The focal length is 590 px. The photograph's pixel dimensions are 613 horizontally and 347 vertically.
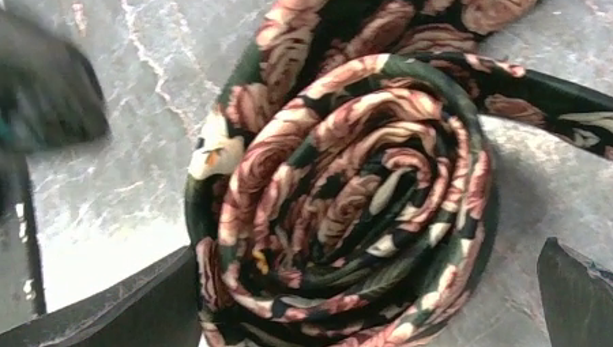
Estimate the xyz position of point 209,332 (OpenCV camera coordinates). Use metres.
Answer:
(-0.022, 0.036, 0.136)

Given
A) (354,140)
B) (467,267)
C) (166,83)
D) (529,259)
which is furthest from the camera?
(166,83)

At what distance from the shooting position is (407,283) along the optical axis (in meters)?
0.132

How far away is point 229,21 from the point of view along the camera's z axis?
0.237 meters

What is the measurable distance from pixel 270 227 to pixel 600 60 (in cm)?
10.9

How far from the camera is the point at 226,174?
0.478 ft

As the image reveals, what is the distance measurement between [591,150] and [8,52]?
0.494 ft

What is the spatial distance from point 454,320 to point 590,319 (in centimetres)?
7.3

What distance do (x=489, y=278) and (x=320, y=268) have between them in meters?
0.062

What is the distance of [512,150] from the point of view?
0.176 meters

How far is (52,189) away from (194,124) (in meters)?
0.080

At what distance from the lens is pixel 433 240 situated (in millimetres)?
129

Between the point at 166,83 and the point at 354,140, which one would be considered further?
the point at 166,83

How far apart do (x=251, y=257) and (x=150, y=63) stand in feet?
0.461

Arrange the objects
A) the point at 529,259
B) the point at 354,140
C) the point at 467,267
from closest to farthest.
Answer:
1. the point at 467,267
2. the point at 354,140
3. the point at 529,259

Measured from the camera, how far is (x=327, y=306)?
0.133 metres

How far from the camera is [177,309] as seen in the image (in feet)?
0.425

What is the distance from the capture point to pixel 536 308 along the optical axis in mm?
167

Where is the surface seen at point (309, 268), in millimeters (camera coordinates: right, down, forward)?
(1, 23, 144)

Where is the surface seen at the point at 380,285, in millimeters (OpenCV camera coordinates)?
(17, 25, 132)

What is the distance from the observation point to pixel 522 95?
15.2 cm

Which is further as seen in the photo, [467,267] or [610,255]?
[610,255]

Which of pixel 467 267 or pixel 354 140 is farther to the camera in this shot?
pixel 354 140
